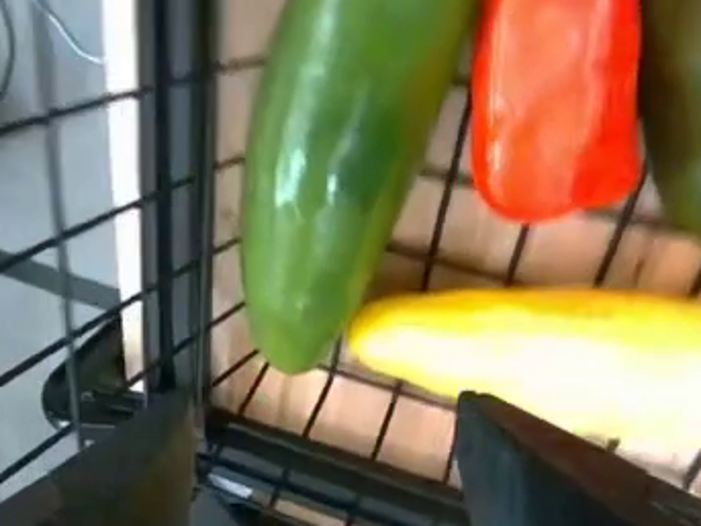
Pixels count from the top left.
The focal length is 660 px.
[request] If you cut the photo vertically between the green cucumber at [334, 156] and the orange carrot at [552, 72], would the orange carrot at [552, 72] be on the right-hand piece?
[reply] yes
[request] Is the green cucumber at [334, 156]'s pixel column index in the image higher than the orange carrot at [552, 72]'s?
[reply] no
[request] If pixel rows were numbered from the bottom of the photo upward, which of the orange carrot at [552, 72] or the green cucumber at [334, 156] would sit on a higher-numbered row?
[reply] the orange carrot
